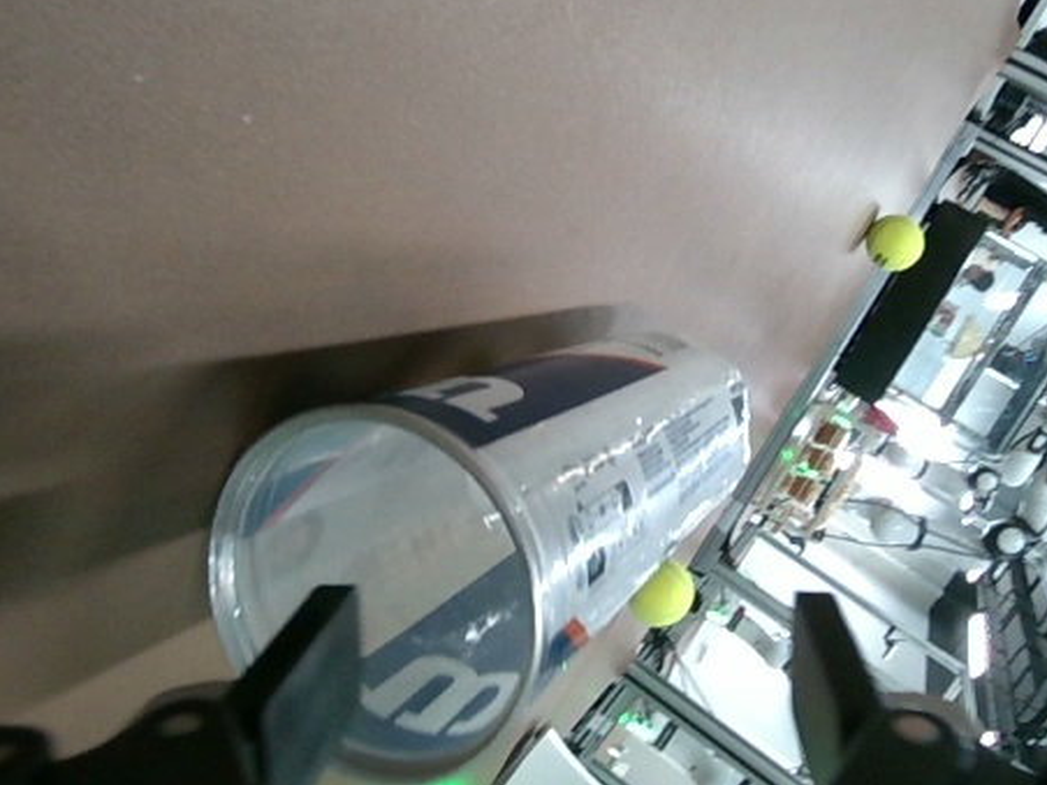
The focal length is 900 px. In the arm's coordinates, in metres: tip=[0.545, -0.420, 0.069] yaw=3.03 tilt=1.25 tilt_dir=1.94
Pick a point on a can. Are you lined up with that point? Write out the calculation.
Can: pixel (499, 577)
Where the gripper would land, going straight down: (306, 453)
Error right in the picture ≈ 0.004 m
Error up in the picture ≈ -0.019 m
Picture right, in the arm's axes = (cos(yaw), sin(yaw)) = (cos(3.03), sin(3.03)) = (-0.994, 0.111)
Picture up, in the arm's axes = (-sin(yaw), cos(yaw)) = (-0.111, -0.994)
Move = error right × picture right + error up × picture up = 0.004 × (-0.994, 0.111) + (-0.019) × (-0.111, -0.994) = (-0.002, 0.019) m
New position = tip + move = (0.545, -0.420) + (-0.002, 0.019) = (0.543, -0.401) m
Length of the move = √((-0.002)² + 0.019²) = 0.019 m
Lined up (within 0.02 m)? 0.019 < 0.02, so yes
